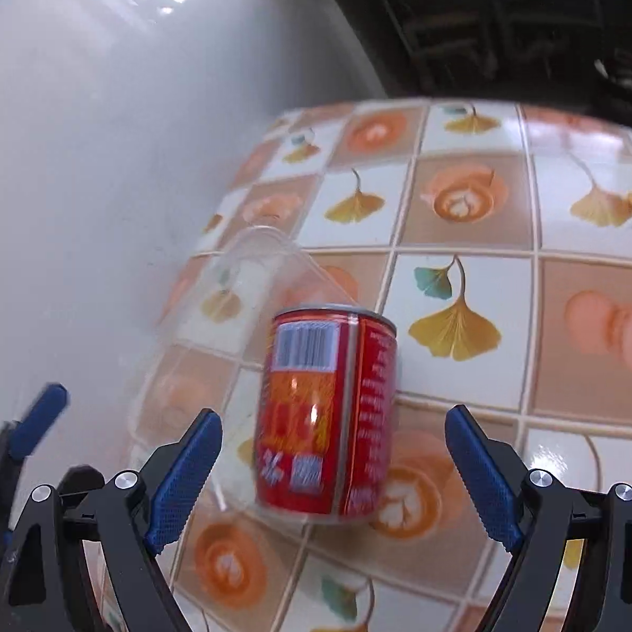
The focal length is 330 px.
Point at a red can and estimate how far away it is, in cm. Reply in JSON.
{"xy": [330, 368], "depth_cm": 13.2}
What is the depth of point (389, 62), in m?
0.829
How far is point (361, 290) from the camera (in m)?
0.221
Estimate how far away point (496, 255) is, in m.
0.185
